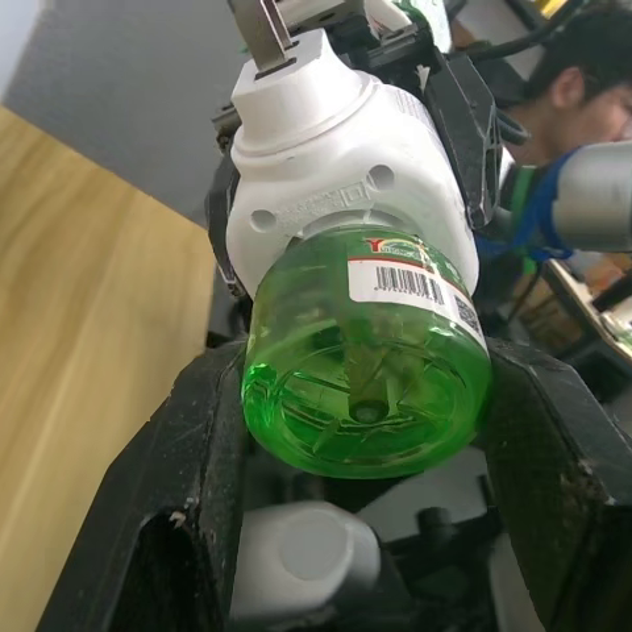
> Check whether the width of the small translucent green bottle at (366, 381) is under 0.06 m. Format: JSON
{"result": true}
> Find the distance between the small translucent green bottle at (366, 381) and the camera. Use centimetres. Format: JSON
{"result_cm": 8.2}
